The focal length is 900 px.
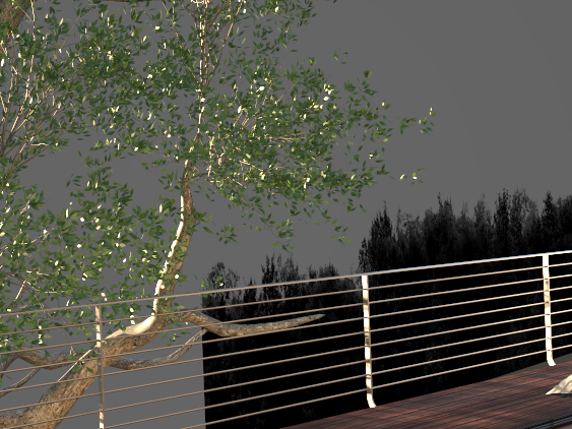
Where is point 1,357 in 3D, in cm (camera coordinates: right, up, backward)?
(-392, -196, -1263)

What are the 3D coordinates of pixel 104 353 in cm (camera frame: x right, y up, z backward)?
(-223, -170, -1117)

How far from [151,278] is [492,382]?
3195 millimetres

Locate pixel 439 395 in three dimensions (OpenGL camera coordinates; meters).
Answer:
(0.92, -1.09, -5.38)

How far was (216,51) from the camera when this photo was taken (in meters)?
8.44

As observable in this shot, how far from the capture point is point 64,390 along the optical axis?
11.1 meters

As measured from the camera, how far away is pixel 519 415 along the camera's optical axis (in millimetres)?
4831

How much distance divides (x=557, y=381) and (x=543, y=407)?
2.25ft

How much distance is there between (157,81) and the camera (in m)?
7.96

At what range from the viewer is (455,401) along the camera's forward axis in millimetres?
5227

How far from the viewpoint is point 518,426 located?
15.1ft

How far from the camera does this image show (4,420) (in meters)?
10.6

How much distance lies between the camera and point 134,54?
8.39 m

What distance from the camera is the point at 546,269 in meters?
6.20

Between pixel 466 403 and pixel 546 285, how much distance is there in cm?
143
